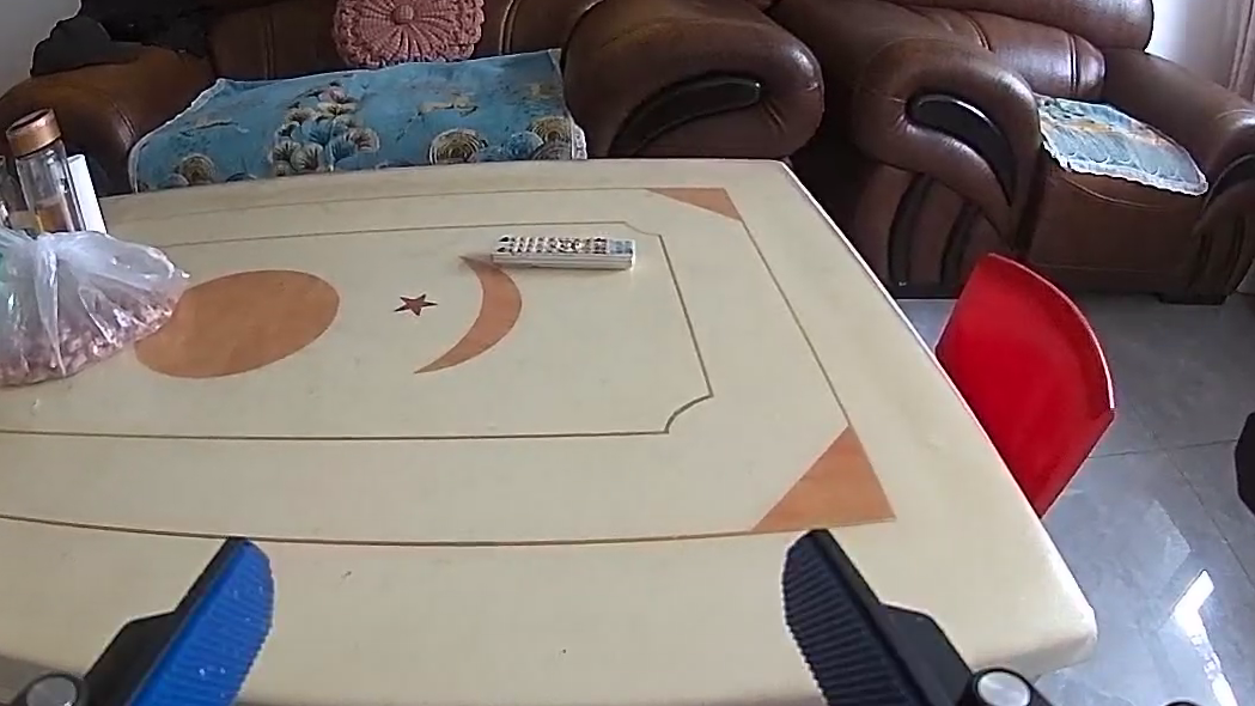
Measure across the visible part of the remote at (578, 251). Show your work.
Real size ≈ 14.0 cm
Opposite edges: (492, 250), (634, 253)
Size in pixels = √((634 − 492)² + (253 − 250)²) = 142 px
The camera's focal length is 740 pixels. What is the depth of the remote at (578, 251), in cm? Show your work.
Depth = focal length × real size ÷ size in pixels = 740 × 14.0 ÷ 142 = 73.0 cm
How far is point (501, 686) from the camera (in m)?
0.35
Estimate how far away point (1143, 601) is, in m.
0.80
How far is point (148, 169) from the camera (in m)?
1.37
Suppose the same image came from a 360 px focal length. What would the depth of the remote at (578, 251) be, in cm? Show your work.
Depth = focal length × real size ÷ size in pixels = 360 × 14.0 ÷ 142 = 35.5 cm
